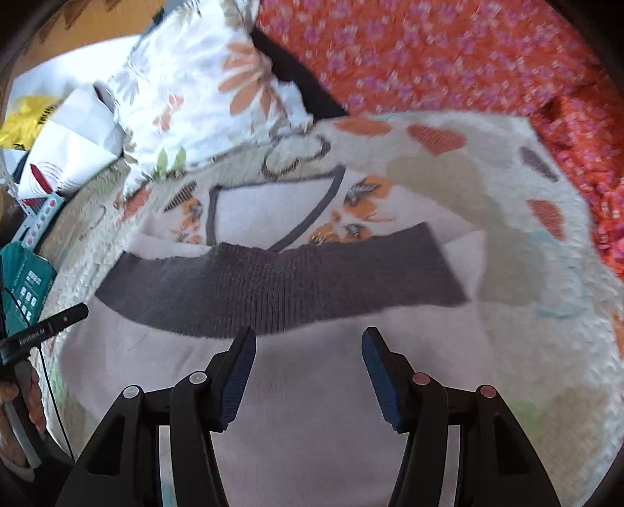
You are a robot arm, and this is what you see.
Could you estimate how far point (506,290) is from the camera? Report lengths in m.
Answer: 0.143 m
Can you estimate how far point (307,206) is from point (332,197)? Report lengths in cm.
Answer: 2.6 cm
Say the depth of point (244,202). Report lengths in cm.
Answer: 26.7 cm
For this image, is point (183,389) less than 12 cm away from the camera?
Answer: Yes
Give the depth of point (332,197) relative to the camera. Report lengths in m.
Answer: 0.227 m
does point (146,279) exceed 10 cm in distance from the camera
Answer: Yes
